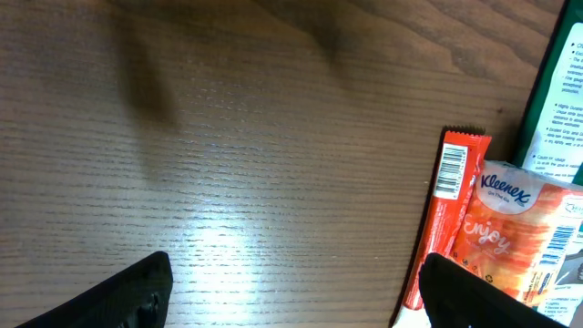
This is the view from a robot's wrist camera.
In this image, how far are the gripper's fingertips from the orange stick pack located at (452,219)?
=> Close to 13.8 centimetres.
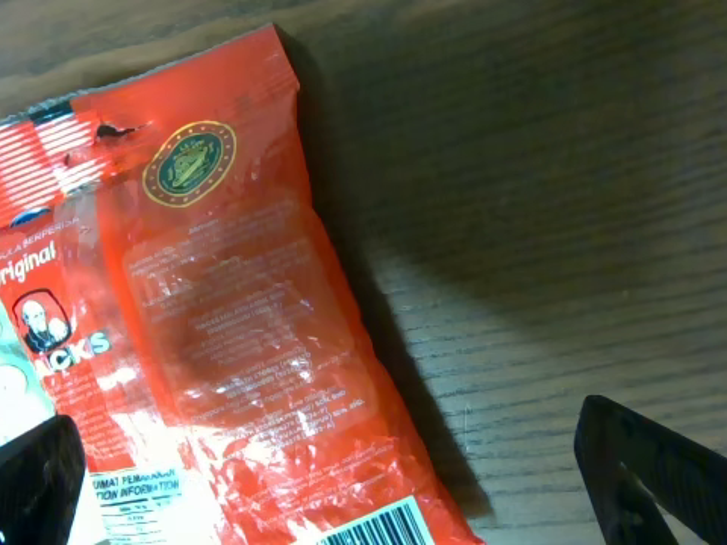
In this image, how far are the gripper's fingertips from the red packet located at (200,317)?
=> Close to 4.9 centimetres.
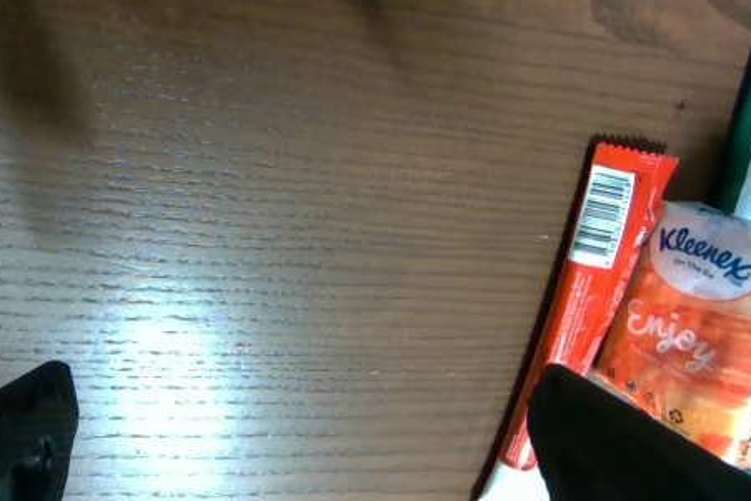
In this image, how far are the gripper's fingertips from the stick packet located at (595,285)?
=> Close to 13.6 centimetres.
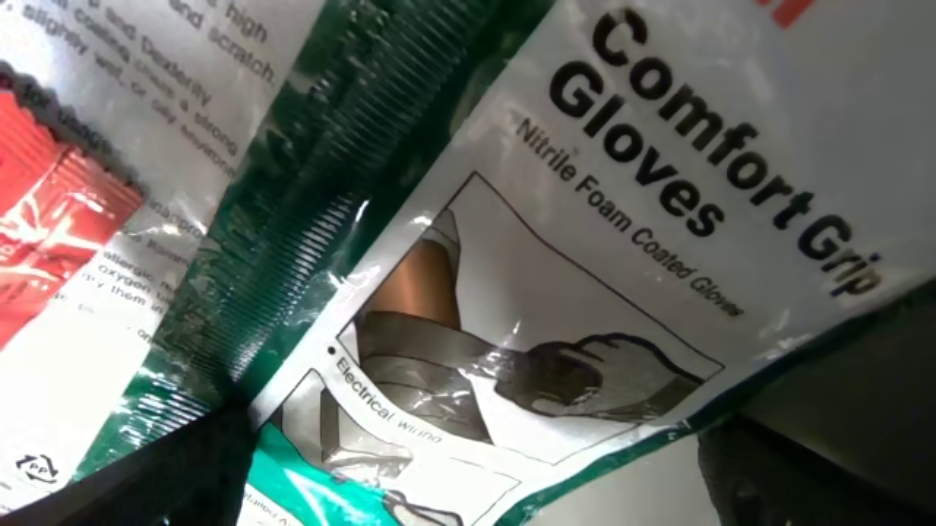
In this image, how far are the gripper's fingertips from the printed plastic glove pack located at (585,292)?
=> Close to 3.9 centimetres.
